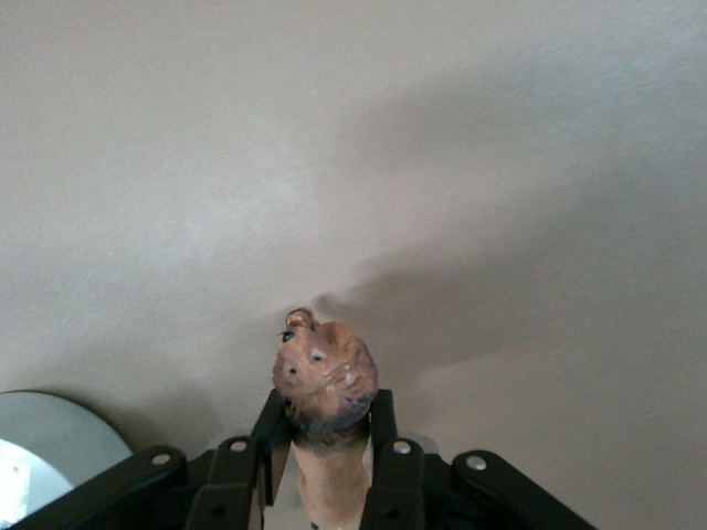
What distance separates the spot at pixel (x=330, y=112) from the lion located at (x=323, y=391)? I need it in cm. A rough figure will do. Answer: 12
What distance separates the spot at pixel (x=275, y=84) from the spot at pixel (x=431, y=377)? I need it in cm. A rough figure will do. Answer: 16
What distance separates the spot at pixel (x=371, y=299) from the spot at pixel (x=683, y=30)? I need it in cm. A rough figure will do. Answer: 17
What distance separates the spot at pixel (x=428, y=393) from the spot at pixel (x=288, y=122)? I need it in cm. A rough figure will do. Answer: 15
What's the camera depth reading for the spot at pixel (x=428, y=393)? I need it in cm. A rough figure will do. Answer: 22
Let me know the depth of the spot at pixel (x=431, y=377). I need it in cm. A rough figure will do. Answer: 21
